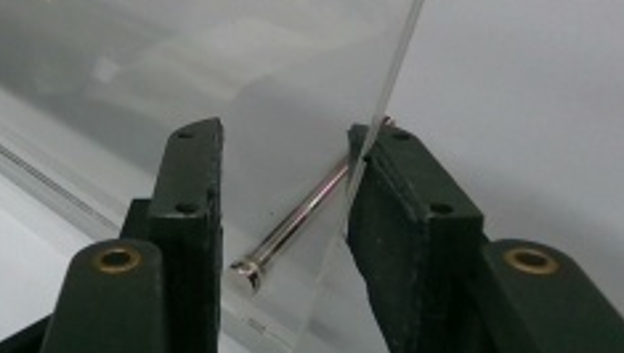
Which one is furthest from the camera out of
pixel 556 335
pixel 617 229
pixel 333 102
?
pixel 333 102

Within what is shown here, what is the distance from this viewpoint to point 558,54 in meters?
0.178

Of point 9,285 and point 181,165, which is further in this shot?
point 9,285

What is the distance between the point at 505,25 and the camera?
184mm

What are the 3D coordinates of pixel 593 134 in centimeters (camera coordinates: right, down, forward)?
(7.5, -1.2, 16.5)

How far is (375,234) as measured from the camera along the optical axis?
0.309 feet

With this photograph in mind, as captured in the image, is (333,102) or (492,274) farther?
(333,102)

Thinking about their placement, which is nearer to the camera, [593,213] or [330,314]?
[330,314]

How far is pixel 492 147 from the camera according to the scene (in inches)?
6.45

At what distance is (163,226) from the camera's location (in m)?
0.074

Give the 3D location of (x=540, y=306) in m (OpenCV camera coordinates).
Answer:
(0.024, 0.014, 0.066)

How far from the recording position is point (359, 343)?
140 mm

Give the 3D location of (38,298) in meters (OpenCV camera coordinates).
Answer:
(-0.071, 0.032, 0.144)

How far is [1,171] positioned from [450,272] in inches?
5.52

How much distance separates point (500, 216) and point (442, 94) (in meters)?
0.040

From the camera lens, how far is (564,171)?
0.160 metres

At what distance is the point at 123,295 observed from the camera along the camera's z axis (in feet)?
0.202

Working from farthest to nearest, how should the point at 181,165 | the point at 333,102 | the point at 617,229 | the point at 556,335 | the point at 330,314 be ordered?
the point at 333,102 > the point at 617,229 > the point at 330,314 > the point at 181,165 > the point at 556,335

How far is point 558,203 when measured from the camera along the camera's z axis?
0.511ft

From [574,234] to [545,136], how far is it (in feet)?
0.093

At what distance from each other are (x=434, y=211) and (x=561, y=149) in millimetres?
98
